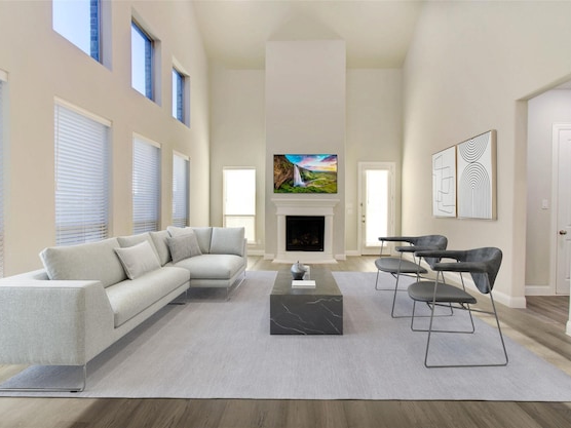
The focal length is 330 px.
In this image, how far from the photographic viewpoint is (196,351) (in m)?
2.60

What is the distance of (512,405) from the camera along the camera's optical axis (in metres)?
1.87

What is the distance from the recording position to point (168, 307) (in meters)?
3.78

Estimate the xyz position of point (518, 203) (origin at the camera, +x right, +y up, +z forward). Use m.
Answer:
(2.67, 0.12, 3.73)

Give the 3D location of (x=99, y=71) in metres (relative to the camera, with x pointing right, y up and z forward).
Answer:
(-2.16, 1.65, 3.84)

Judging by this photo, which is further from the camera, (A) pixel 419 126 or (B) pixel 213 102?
(B) pixel 213 102

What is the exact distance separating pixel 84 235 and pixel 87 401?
2.32m

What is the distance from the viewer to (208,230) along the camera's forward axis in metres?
5.11

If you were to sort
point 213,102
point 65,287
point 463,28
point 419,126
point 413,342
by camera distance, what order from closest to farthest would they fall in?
1. point 65,287
2. point 413,342
3. point 463,28
4. point 419,126
5. point 213,102

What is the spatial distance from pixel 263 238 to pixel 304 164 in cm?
217

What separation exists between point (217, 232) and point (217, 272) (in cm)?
122

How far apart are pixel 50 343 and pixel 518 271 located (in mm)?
4475

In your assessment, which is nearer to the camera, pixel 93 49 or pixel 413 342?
pixel 413 342

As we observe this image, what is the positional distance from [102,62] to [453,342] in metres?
4.90

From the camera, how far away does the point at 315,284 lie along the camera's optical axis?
10.9 ft

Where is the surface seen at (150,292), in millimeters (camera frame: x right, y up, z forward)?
(-1195, -692, 2925)

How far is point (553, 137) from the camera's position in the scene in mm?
4250

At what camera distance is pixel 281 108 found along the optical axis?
23.9 feet

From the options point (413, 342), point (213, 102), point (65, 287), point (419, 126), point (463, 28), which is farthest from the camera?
point (213, 102)

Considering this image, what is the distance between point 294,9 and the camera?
22.9 ft

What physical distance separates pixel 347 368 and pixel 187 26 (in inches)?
274

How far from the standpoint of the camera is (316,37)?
7.23m

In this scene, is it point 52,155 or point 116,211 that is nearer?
point 52,155
